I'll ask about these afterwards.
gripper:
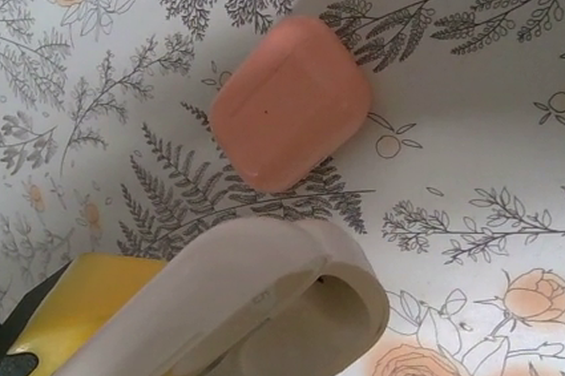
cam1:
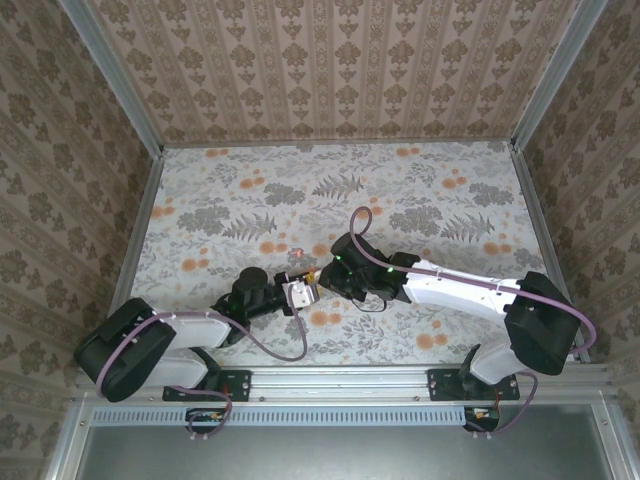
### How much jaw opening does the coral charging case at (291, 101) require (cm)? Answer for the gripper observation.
5.7 centimetres

